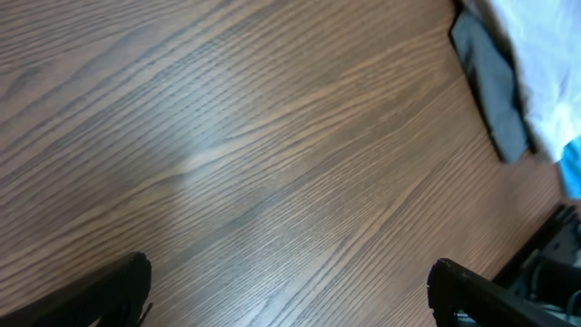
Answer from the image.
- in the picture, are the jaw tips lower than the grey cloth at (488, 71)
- Yes.
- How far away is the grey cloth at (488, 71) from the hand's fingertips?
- 43.3 centimeters.
